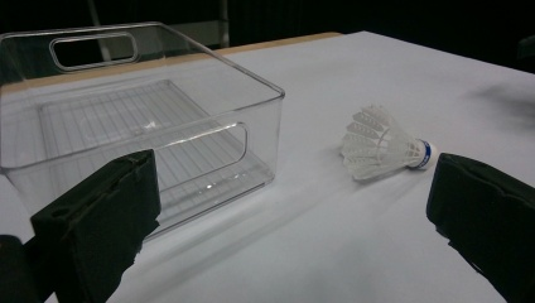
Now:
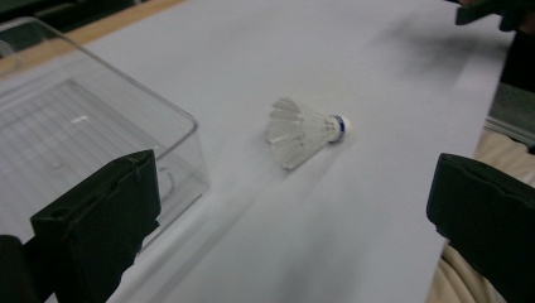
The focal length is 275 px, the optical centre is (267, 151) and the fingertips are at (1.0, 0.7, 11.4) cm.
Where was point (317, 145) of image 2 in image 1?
[396, 165]
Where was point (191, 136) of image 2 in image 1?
[273, 103]
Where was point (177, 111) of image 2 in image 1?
[265, 84]
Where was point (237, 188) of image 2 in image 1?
[302, 188]
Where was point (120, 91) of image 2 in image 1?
[212, 80]
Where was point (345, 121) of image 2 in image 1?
[432, 149]
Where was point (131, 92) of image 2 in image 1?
[223, 78]
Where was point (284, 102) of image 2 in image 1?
[366, 114]
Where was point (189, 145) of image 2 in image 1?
[271, 114]
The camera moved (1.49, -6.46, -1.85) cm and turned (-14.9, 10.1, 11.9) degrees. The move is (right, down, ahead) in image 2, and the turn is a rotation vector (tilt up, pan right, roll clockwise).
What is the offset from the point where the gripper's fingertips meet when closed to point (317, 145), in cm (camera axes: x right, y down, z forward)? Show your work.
Same point in image 1: (396, 165)
Lens distortion: small
Corrected for the turn = (396, 165) rotated by (14.9, -10.1, -11.9) degrees = (337, 73)
Disparity in y = 73 - 145 = -72 px
Pixels from centre = 73 - 151 = -78 px
Depth = (focal length * move down - pixels from centre * move ahead) / disparity = (275 * (-6.46) - (-78) * (-1.85)) / (-72) = (-1776.5 - 144.3) / (-72) = -1920.8 / (-72) = 26.7 cm
Right of the camera = (x - centre x) * depth / focal length = (317 - 267) * 26.7 / 275 = 4.9 cm
Down from the camera = (y - centre y) * depth / focal length = (145 - 151) * 26.7 / 275 = -0.6 cm
From the fingertips = (right, down, depth) - fingertips = (4.9, -0.6, 26.7) - (1.0, 0.7, 11.4) = (3.9, -1.3, 15.3) cm
Is that point where the fingertips would close? no
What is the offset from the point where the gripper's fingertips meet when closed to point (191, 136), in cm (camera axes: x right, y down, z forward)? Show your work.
Same point in image 1: (273, 103)
Lens distortion: small
Corrected for the turn = (273, 103) rotated by (14.9, -10.1, -11.9) degrees = (204, 28)
Disparity in y = 28 - 136 = -108 px
Pixels from centre = 28 - 151 = -123 px
Depth = (focal length * move down - pixels from centre * move ahead) / disparity = (275 * (-6.46) - (-123) * (-1.85)) / (-108) = (-1776.5 - 227.55) / (-108) = -2004.05 / (-108) = 18.6 cm
Right of the camera = (x - centre x) * depth / focal length = (191 - 267) * 18.6 / 275 = -5.1 cm
Down from the camera = (y - centre y) * depth / focal length = (136 - 151) * 18.6 / 275 = -1.0 cm
From the fingertips = (right, down, depth) - fingertips = (-5.1, -1.0, 18.6) - (1.0, 0.7, 11.4) = (-6.1, -1.7, 7.2) cm
Is that point where the fingertips would close? no
